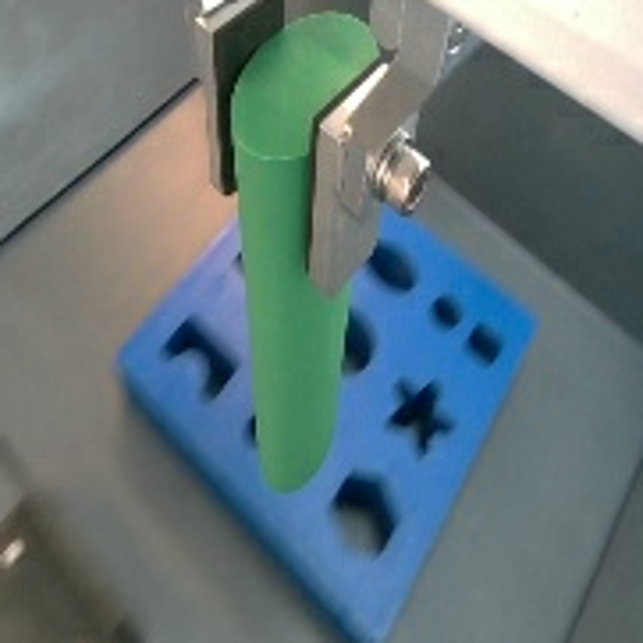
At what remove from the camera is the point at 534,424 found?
1.527ft

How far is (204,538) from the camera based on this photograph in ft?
1.292

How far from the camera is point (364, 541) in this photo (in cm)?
40.3

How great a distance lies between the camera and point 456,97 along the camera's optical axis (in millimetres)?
524

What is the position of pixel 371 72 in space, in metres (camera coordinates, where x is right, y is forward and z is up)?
(0.011, 0.127, 0.042)

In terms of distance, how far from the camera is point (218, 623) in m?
0.372

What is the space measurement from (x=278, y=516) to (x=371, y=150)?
0.903ft

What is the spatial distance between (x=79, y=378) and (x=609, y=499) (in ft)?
1.377

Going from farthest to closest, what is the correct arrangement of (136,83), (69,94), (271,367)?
(136,83) > (69,94) > (271,367)

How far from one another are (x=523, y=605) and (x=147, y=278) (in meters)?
0.351

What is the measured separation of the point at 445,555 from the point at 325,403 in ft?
0.819

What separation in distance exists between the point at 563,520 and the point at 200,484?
0.895 ft

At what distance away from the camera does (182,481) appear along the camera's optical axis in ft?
1.338

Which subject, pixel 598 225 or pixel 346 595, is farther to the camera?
pixel 598 225

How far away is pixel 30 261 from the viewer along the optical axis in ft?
1.534

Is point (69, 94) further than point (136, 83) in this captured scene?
No

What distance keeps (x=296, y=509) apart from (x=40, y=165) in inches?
13.34

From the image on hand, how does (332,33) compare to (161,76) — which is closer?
(332,33)

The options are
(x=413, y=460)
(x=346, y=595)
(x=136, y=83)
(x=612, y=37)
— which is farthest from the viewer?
(x=136, y=83)

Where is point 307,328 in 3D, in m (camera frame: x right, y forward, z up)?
(-0.005, 0.166, -0.002)

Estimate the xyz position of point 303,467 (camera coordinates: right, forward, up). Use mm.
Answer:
(-8, 234, -46)

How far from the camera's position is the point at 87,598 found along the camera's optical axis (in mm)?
361

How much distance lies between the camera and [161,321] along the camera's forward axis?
0.404 m
